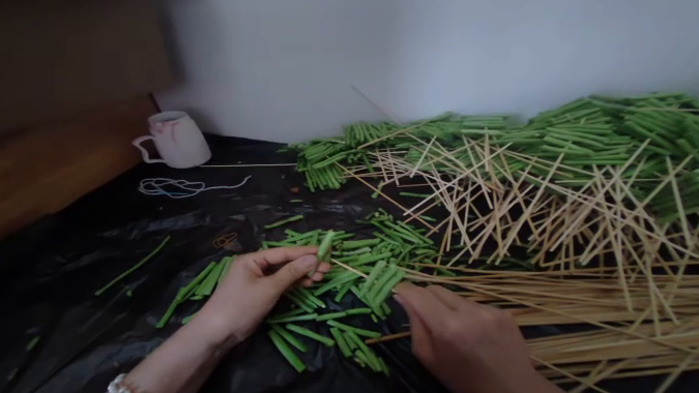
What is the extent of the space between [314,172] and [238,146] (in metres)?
0.217

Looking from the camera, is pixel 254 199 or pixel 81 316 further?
pixel 254 199

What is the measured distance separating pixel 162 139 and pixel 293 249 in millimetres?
413

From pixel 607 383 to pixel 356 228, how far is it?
0.288 metres

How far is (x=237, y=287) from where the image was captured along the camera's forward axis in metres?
0.264

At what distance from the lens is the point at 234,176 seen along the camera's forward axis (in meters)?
0.573

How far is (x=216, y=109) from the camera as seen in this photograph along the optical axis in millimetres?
617

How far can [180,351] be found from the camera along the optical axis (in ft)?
0.743

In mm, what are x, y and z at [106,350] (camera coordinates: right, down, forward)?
(-228, 191, 284)

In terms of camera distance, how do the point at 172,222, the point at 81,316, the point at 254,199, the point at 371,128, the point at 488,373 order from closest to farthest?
the point at 488,373 → the point at 81,316 → the point at 172,222 → the point at 254,199 → the point at 371,128

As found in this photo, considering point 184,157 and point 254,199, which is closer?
point 254,199

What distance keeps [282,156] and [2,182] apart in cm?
39.9

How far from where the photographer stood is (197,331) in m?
0.236

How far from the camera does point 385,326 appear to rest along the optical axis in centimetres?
31.0

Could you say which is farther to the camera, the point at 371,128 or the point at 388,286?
the point at 371,128

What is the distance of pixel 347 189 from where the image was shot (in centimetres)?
52.5

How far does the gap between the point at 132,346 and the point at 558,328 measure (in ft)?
1.321

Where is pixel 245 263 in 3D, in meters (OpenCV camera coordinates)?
(-0.095, 0.081, 0.286)

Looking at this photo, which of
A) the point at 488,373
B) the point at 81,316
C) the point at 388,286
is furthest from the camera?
the point at 81,316

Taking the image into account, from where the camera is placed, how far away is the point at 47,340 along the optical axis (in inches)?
11.59

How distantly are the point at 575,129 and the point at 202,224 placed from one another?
490mm

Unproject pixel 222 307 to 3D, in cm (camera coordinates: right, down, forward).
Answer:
(-10.2, 11.7, 24.9)

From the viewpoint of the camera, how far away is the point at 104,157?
515mm
